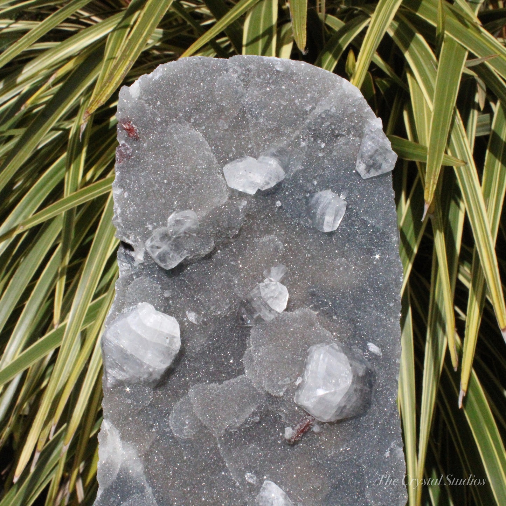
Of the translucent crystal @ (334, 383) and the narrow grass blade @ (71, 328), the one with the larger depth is the narrow grass blade.
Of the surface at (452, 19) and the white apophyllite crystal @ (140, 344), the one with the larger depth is the surface at (452, 19).
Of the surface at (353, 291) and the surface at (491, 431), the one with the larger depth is the surface at (491, 431).
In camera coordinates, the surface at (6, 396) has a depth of 0.397 m.
